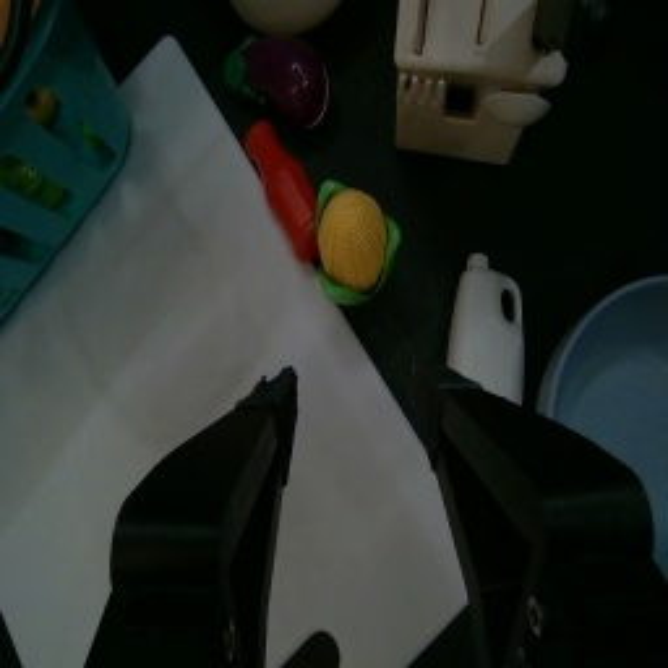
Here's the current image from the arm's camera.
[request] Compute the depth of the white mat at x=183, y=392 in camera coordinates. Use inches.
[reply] 9.6
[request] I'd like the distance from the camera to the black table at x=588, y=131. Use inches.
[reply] 9.1
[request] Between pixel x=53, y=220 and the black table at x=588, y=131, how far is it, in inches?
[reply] 12.3
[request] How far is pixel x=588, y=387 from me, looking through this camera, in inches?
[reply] 8.5
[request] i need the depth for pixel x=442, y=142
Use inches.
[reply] 8.6
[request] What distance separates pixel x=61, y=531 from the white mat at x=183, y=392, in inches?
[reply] 3.9
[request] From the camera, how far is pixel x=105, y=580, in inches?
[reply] 9.4
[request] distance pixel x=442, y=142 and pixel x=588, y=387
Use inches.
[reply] 4.9
